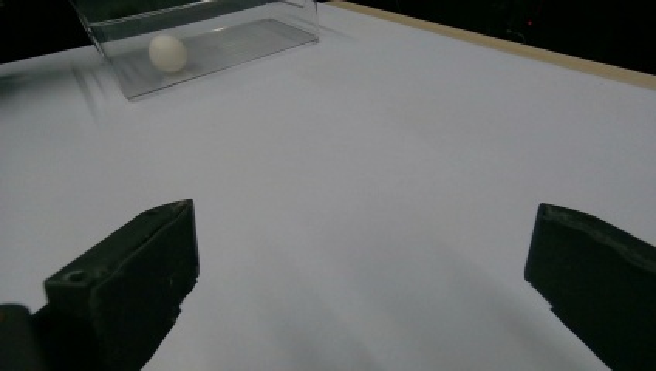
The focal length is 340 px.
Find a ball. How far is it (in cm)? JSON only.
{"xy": [167, 53], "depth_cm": 35.7}
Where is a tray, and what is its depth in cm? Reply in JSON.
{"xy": [263, 36], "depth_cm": 44.1}
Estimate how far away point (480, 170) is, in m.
0.242
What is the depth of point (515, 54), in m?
0.391
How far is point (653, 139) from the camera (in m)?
0.256
